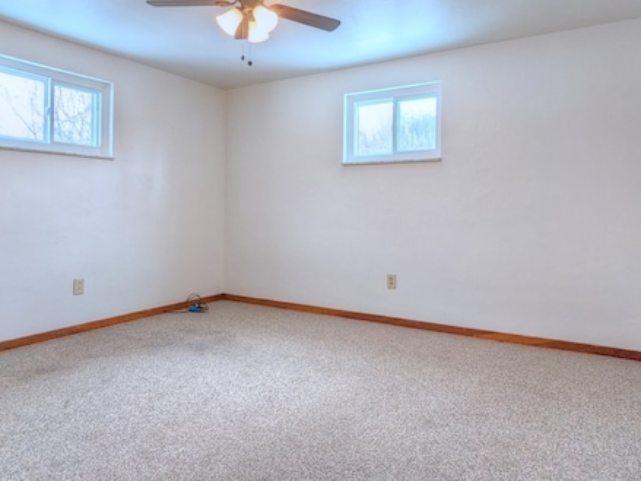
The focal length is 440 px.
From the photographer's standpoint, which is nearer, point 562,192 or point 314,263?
point 562,192

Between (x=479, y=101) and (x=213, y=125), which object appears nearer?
(x=479, y=101)

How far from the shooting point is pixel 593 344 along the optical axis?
3023 mm

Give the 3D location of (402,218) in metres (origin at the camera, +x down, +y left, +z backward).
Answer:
(-0.19, -0.70, -3.76)

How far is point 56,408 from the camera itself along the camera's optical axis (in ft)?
7.11

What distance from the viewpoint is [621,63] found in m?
2.86

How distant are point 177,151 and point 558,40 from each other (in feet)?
11.0

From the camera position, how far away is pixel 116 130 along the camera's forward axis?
377 centimetres

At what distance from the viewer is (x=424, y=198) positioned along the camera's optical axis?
144 inches

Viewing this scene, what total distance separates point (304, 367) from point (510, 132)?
226cm

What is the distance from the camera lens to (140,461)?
5.63 feet

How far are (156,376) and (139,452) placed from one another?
0.87 m

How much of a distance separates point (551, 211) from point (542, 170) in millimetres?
302

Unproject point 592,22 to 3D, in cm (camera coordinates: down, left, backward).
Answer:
(-146, -182, -289)

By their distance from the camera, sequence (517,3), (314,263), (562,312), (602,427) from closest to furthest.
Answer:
(602,427), (517,3), (562,312), (314,263)

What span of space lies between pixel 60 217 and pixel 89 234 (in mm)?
261

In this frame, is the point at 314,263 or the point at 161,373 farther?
the point at 314,263

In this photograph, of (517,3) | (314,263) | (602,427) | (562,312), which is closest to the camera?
(602,427)

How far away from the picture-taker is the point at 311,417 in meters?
2.08

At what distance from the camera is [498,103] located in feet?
10.8

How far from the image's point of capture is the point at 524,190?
3.22 meters

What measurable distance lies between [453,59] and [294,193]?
187 cm

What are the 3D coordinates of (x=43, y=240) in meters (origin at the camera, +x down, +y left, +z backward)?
(0.00, 2.06, -3.32)
